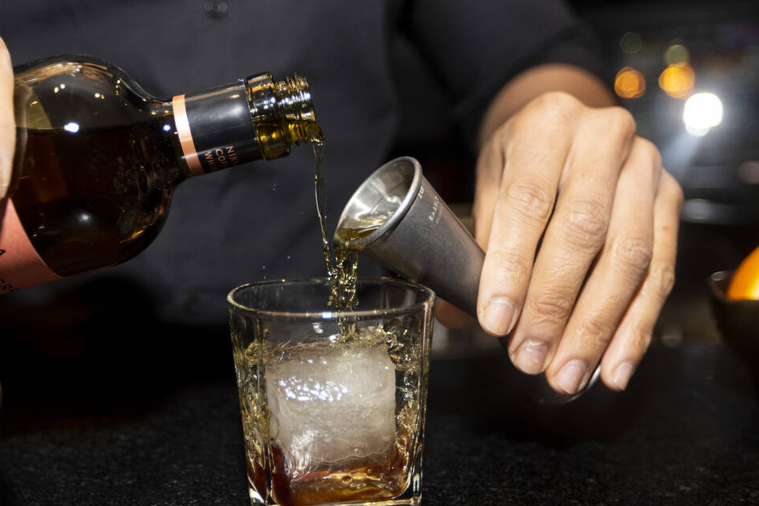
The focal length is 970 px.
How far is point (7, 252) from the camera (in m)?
0.35
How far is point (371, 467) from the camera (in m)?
0.35
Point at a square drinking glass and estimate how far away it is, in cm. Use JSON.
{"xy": [332, 407], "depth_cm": 33.9}
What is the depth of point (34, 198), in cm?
38.4
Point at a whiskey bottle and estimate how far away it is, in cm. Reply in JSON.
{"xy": [73, 181], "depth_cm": 38.8}
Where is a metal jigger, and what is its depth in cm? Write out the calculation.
Location: (426, 244)
Edges: (366, 179), (569, 401)
Size in the image = √((569 - 366)² + (401 - 179)²) = 301 px
Physical size ≈ 11.6 cm
Depth = focal length · physical size / size in the image = 970 · 11.6 / 301 = 37.4 cm
